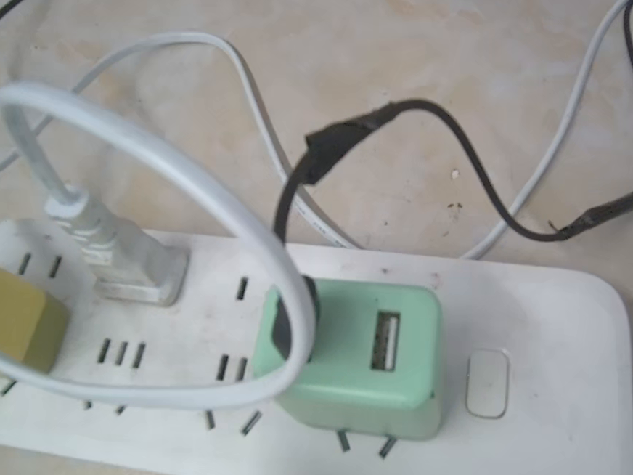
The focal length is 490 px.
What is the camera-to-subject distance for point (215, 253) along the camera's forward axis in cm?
17.2

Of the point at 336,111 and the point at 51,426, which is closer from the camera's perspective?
the point at 51,426

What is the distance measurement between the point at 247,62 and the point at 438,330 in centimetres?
17.9

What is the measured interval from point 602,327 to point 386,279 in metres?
0.07

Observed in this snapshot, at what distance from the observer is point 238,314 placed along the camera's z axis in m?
0.16

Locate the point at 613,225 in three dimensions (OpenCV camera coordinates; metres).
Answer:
(0.110, -0.004, 0.169)

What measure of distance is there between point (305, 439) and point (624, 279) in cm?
12.1

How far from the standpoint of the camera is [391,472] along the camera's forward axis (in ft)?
0.42

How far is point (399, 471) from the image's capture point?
129 millimetres

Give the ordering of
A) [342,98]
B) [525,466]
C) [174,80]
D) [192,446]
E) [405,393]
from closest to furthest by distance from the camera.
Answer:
1. [405,393]
2. [525,466]
3. [192,446]
4. [342,98]
5. [174,80]

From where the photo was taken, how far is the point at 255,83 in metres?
0.23

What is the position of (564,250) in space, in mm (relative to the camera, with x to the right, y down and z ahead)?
(92, 5, 170)

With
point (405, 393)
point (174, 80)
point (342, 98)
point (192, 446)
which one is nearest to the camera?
point (405, 393)

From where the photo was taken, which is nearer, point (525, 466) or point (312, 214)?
point (525, 466)

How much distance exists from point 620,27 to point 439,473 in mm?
193

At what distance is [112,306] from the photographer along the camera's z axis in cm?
17.0

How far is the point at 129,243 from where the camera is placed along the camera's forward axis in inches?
5.98

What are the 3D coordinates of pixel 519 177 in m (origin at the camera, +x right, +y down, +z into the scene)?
(0.081, -0.022, 0.186)

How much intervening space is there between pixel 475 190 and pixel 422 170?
0.89 inches

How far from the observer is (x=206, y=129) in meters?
0.23

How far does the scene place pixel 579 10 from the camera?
21.2 centimetres

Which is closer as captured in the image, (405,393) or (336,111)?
(405,393)

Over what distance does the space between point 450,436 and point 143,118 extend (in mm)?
191
